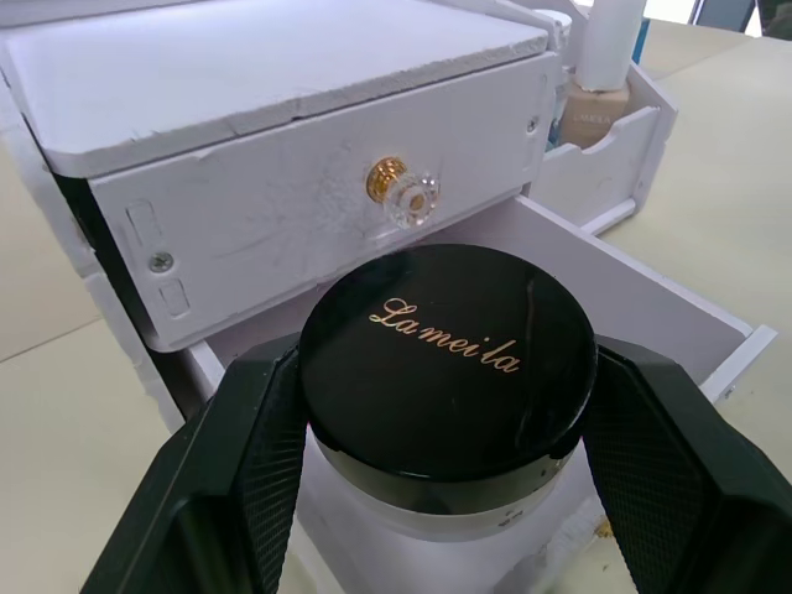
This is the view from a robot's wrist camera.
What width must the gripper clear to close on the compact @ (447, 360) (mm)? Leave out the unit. 46
